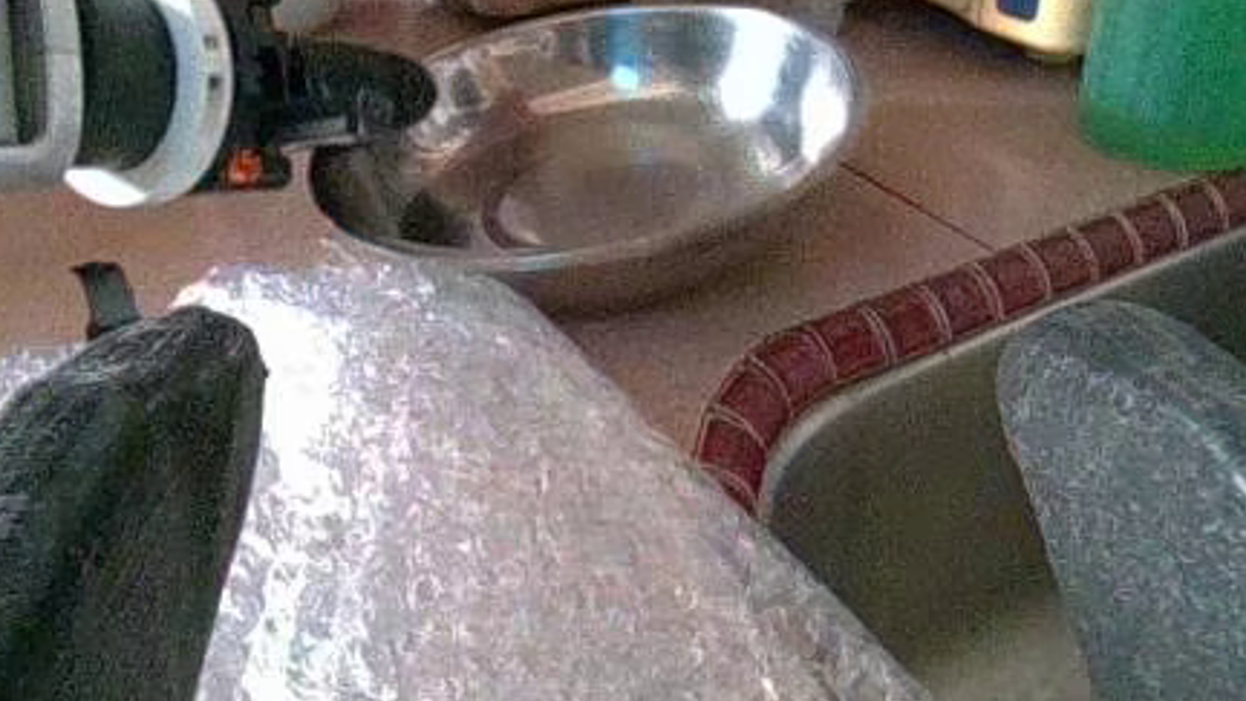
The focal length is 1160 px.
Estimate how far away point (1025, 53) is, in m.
0.432
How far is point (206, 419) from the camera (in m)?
0.086
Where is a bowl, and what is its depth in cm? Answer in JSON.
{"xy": [601, 157], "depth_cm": 38.7}
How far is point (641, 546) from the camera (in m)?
0.214
